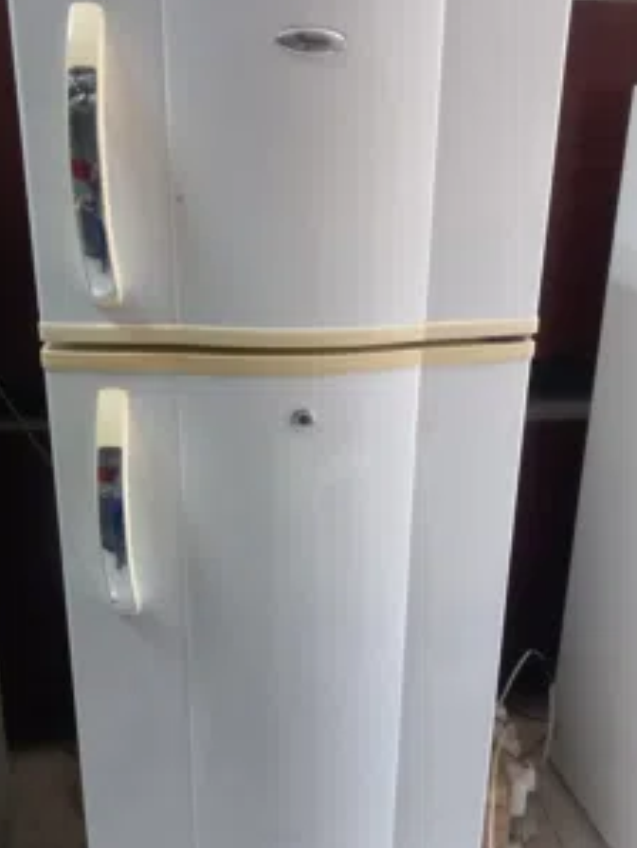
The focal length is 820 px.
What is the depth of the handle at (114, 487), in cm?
98.2
